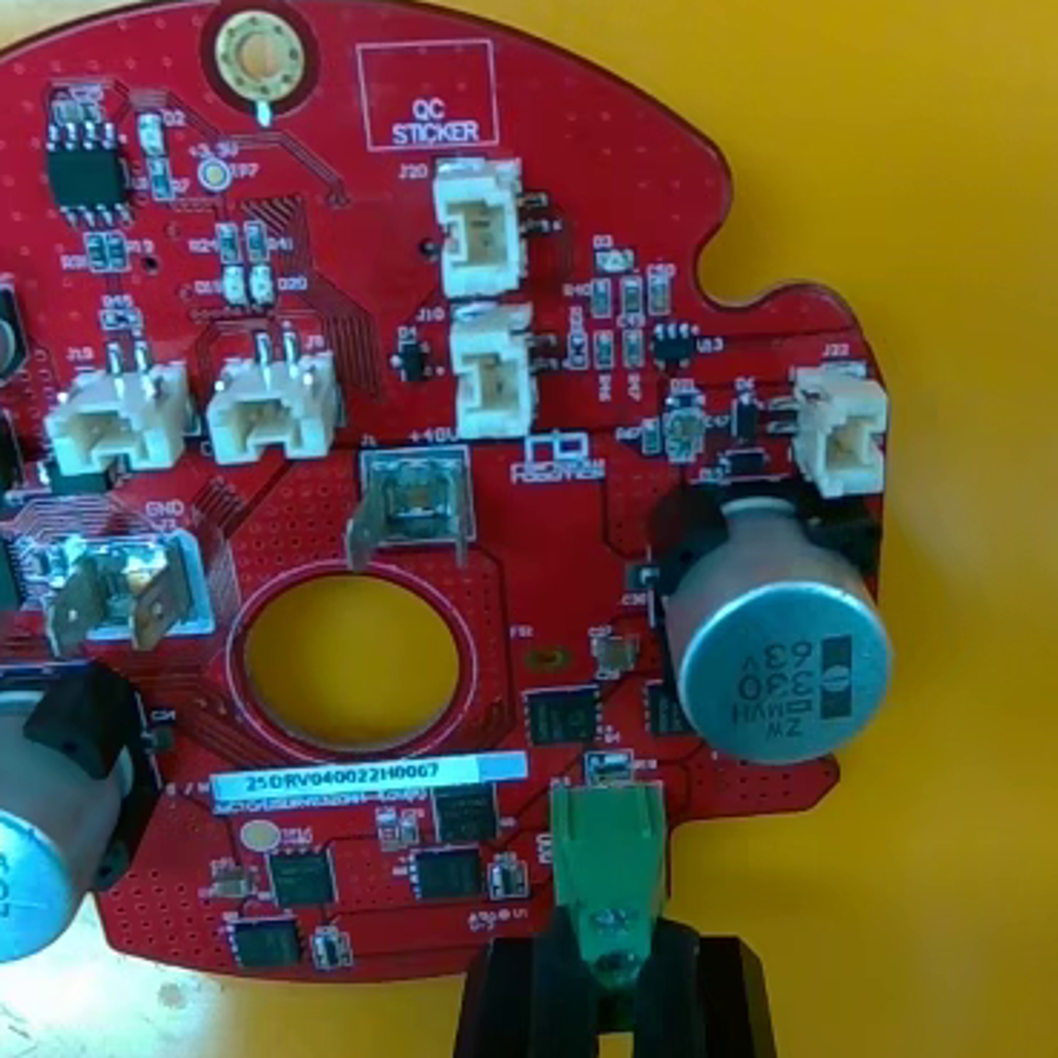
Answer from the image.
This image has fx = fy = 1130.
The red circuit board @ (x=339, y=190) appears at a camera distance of 3.4 in.
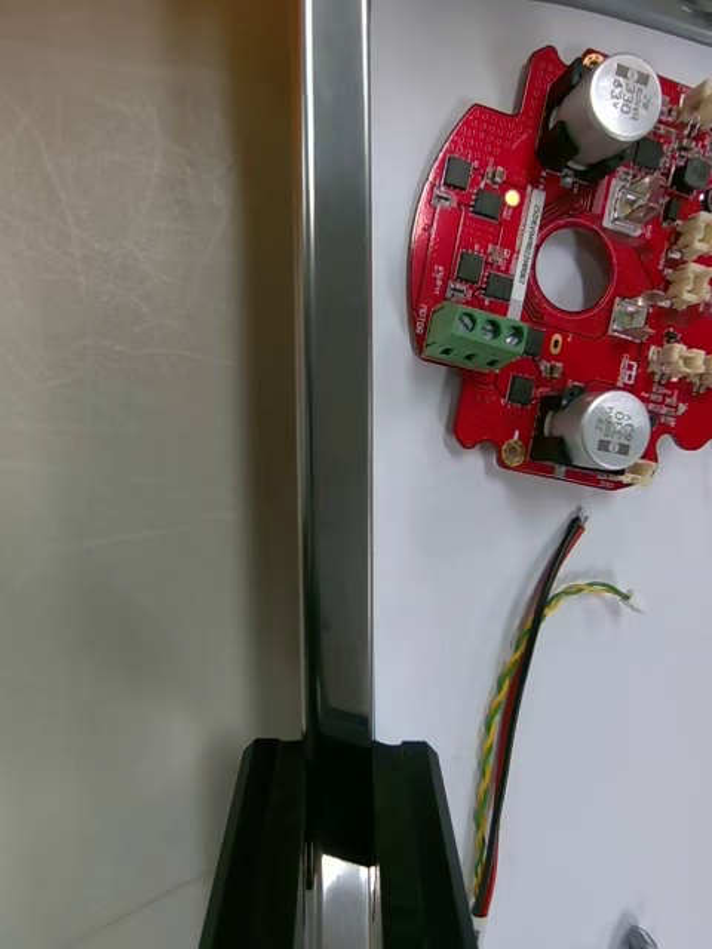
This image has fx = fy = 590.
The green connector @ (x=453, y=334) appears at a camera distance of 4.5 in.
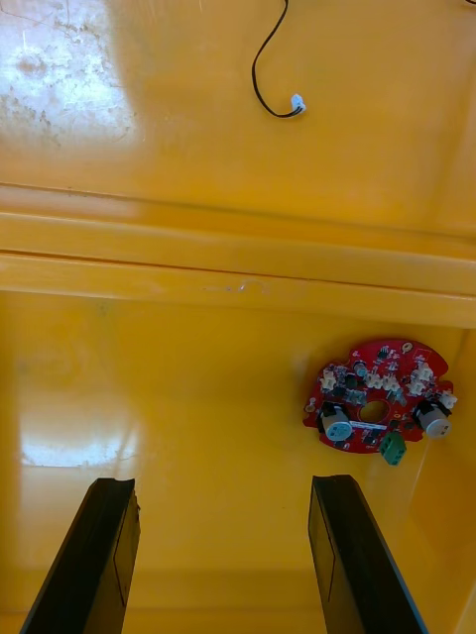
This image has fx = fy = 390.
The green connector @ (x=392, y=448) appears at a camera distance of 10.1 in.
